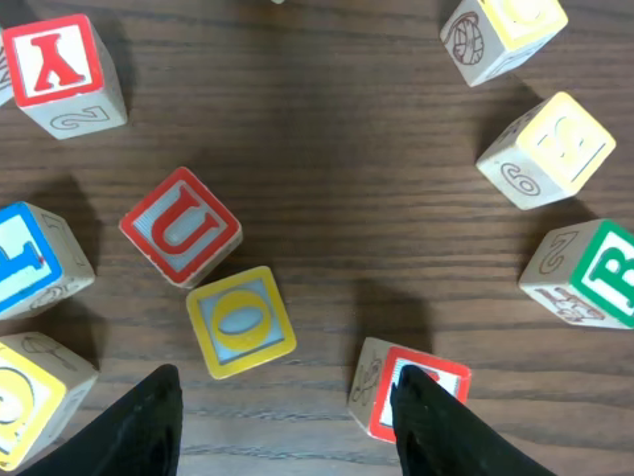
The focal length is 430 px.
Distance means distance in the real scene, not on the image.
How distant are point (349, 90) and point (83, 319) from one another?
143 mm

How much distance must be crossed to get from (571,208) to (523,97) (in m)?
0.053

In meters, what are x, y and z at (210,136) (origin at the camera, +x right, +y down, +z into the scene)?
(-0.044, -0.042, 0.174)

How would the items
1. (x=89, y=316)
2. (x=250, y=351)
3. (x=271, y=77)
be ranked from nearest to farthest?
(x=250, y=351) → (x=89, y=316) → (x=271, y=77)

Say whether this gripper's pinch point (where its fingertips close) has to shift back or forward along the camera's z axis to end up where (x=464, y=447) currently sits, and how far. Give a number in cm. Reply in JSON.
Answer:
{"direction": "back", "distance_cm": 3.1}

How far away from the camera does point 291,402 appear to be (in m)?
0.166

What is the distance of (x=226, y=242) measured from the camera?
141mm

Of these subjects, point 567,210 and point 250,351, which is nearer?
point 250,351

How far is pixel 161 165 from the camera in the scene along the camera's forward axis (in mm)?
170

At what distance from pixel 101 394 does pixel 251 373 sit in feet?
0.187

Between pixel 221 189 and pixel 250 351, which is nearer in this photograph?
pixel 250 351

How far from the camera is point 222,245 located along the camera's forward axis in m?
0.140

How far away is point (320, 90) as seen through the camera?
0.185m

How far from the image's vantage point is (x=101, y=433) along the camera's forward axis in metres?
0.064

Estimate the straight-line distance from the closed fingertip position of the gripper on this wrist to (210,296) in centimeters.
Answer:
5.2

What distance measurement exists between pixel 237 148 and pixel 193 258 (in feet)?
0.190

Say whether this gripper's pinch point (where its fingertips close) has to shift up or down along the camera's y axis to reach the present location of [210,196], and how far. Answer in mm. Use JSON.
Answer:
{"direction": "up", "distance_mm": 48}

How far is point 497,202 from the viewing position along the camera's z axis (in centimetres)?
19.0

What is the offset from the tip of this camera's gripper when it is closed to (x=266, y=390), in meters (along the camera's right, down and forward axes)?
(-0.011, 0.025, 0.070)

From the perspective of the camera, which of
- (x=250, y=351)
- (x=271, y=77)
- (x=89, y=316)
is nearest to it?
(x=250, y=351)

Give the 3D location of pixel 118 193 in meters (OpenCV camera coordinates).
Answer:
(-0.079, -0.018, 0.165)

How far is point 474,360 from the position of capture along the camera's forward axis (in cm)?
17.9

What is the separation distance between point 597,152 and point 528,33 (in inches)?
2.00

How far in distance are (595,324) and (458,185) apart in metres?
0.074

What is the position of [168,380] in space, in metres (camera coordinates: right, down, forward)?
(-0.030, 0.029, 0.085)

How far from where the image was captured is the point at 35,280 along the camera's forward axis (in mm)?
129

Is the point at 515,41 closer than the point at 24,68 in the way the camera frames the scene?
No
